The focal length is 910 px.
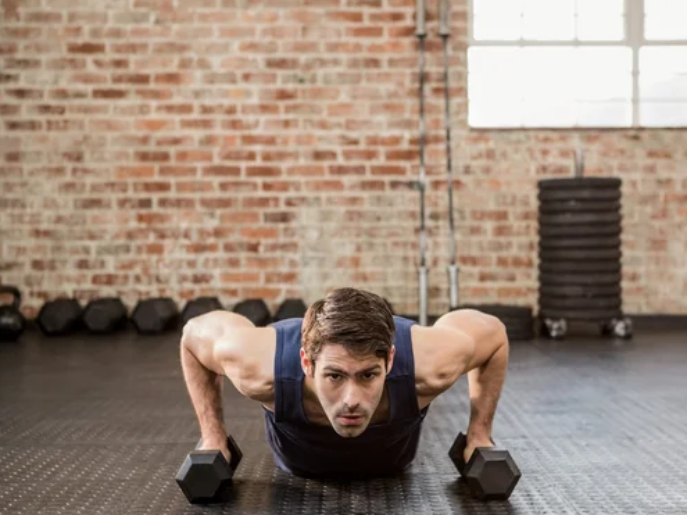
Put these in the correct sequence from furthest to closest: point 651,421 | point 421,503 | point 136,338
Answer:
point 136,338 → point 651,421 → point 421,503

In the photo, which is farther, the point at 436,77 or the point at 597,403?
the point at 436,77

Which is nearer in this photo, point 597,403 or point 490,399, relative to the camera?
point 490,399

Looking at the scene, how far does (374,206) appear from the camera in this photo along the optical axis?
18.1 ft

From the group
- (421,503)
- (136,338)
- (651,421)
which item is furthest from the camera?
(136,338)

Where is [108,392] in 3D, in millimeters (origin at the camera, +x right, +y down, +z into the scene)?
(-899, 517, 3502)

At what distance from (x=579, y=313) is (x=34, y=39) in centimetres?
358

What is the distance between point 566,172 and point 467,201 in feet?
2.08

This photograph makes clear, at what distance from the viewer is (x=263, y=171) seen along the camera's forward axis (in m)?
5.52

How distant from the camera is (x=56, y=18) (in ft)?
18.0

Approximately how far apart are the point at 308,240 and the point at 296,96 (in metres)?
0.88

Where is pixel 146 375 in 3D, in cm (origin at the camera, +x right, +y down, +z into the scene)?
(-84, 50, 389)

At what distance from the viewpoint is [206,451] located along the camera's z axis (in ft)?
6.82

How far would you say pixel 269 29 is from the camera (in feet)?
18.0

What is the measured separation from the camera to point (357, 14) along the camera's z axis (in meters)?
5.49

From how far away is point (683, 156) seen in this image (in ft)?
17.9

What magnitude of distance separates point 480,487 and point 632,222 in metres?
3.83

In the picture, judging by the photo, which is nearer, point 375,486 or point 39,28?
point 375,486

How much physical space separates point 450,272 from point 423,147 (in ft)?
2.57

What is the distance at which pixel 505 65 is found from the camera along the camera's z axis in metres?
5.49

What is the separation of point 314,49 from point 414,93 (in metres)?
0.66

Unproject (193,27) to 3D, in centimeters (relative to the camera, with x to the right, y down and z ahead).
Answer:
(-90, -139, 551)

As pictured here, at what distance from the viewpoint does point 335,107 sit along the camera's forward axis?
5.51 meters
